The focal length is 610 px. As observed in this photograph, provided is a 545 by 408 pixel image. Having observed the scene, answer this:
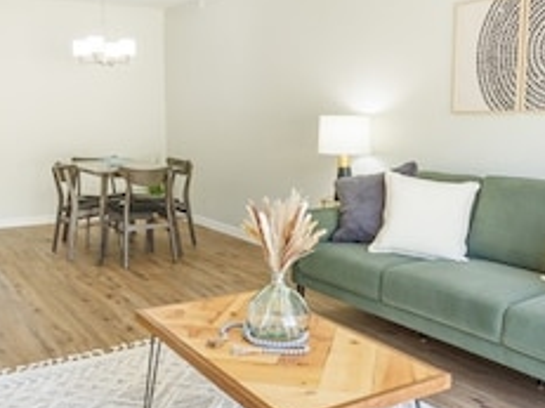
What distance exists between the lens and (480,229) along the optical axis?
320 centimetres

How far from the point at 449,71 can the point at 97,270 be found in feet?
9.39

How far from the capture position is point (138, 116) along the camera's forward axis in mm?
7017

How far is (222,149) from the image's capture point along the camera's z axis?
6.10 m

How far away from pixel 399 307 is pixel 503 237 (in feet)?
2.09

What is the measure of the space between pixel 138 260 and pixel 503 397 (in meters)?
3.10

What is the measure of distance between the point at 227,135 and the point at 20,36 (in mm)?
2421

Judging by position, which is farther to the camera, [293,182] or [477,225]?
[293,182]

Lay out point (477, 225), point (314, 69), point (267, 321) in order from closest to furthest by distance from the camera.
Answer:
point (267, 321)
point (477, 225)
point (314, 69)

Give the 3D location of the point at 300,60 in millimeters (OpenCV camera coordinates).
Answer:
(212, -1166, 4937)

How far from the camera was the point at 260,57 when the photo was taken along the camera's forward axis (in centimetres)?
543

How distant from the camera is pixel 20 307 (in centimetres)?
370

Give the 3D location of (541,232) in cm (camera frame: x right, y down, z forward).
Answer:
(125, 13, 295)

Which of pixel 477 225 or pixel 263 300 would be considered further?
pixel 477 225

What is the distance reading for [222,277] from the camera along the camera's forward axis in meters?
4.46

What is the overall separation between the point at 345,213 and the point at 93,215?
2.63m

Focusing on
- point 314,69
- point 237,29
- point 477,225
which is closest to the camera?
point 477,225

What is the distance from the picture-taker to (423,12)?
12.5ft

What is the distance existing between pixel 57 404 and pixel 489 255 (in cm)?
214

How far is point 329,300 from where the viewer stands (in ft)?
12.8

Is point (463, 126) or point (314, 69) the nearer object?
point (463, 126)

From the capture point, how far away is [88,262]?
4.84 m

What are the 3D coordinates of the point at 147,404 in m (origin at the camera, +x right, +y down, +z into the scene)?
(-0.48, 0.76, 2.34)
